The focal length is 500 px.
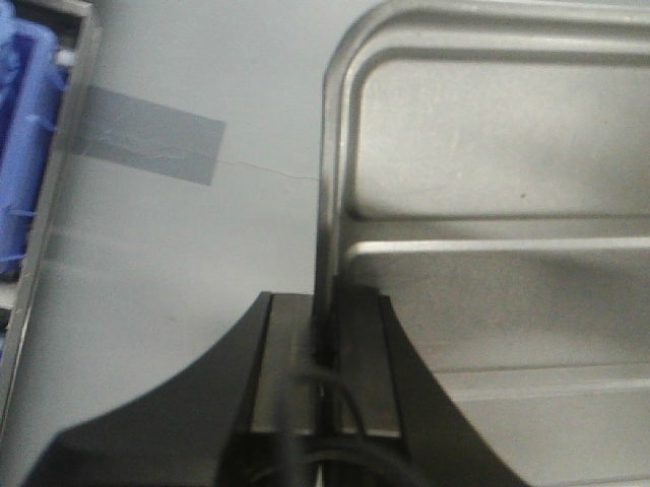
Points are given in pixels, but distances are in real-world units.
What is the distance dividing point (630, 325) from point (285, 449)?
128 millimetres

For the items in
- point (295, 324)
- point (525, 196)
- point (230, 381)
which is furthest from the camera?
point (525, 196)

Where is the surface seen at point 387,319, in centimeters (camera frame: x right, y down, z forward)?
(1.6, 2.1, 10.6)

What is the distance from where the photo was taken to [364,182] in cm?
12.9

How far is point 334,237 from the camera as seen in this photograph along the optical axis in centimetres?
11.8

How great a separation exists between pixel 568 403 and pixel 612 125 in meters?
0.089

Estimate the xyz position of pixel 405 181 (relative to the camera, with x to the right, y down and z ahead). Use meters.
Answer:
(0.025, -0.011, 0.132)

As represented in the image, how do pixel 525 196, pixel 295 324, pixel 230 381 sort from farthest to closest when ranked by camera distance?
pixel 525 196, pixel 295 324, pixel 230 381

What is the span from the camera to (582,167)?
0.141 m

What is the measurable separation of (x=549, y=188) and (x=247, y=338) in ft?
0.316

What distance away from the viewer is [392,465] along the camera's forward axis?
6.6 cm

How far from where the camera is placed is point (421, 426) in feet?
0.235

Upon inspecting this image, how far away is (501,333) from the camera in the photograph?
151 millimetres

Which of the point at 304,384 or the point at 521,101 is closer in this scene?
the point at 304,384

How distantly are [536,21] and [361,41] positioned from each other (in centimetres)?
4.2

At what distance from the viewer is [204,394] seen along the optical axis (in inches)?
2.90

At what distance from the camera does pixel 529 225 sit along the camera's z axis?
0.462 ft

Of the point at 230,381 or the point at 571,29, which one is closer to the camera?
the point at 230,381

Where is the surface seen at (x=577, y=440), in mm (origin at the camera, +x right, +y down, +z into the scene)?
(89, 74, 170)

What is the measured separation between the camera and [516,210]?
0.463 ft

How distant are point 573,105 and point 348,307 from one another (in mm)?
83

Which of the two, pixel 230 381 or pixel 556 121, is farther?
pixel 556 121
